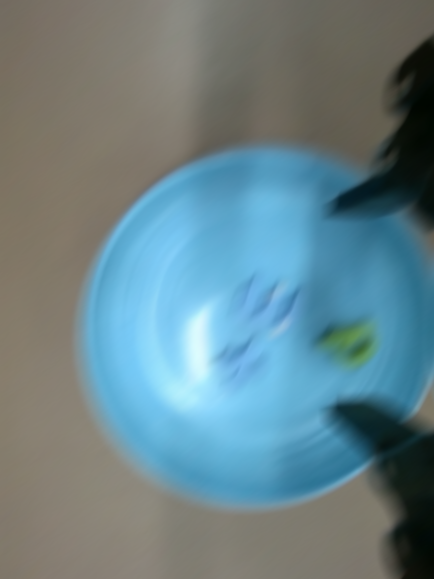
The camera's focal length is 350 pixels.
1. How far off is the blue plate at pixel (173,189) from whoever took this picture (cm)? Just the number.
18.7
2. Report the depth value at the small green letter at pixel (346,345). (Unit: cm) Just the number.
21.3
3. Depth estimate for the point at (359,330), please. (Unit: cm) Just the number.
21.3
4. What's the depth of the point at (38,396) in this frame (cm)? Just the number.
21.1
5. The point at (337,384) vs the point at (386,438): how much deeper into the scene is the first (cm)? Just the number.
10.3
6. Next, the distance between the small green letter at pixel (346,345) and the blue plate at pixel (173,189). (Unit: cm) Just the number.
13.7
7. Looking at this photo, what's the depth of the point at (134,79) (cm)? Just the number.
20.0
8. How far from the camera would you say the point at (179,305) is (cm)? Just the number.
20.8
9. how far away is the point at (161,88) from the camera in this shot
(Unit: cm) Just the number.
20.2
